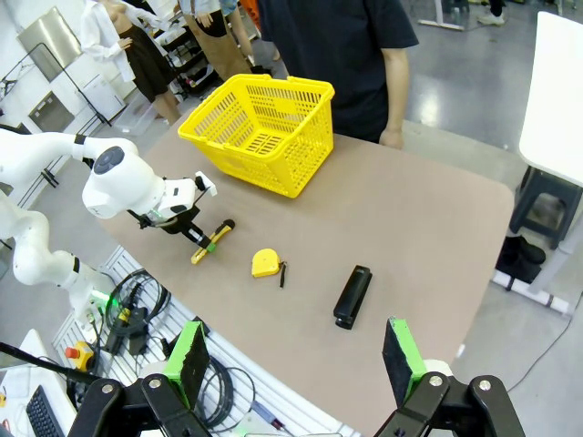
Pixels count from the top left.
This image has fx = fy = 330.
farther from camera: pixel (x=40, y=265) than pixel (x=50, y=59)? True or false? false
Please report the distance between the lens and pixel (x=366, y=53). Approximately 80.4 cm.
Measure how far pixel (x=158, y=276) and pixel (x=351, y=388) are from each other. Somewhere around 55.7 cm.
I want the one farther from the camera, pixel (x=351, y=388) or pixel (x=382, y=114). Probably pixel (x=382, y=114).
